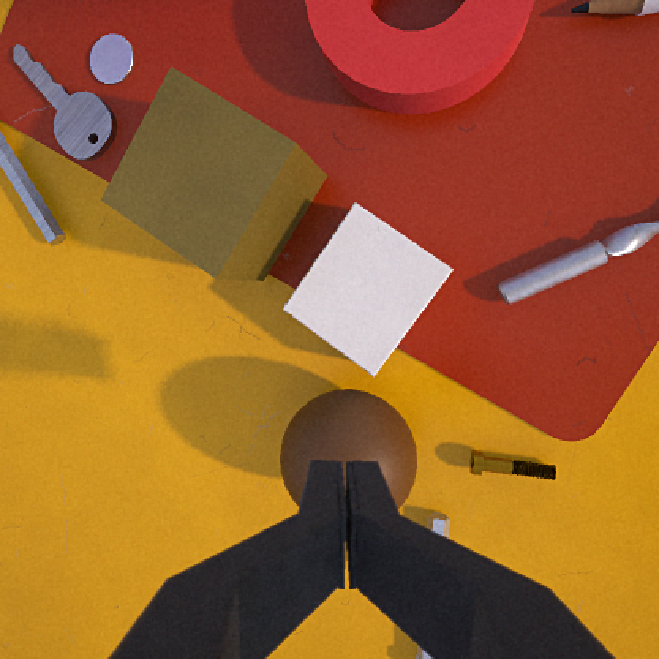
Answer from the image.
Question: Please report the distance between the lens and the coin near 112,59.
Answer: 19.2 cm.

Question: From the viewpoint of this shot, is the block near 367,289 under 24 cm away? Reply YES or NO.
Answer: YES.

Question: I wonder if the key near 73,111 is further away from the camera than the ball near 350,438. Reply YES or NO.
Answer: YES.

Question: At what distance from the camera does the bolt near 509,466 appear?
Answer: 17.4 cm.

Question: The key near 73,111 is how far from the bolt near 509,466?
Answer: 20.0 cm.

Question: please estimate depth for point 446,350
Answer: 17.9 cm.

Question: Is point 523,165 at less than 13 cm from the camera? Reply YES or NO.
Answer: NO.

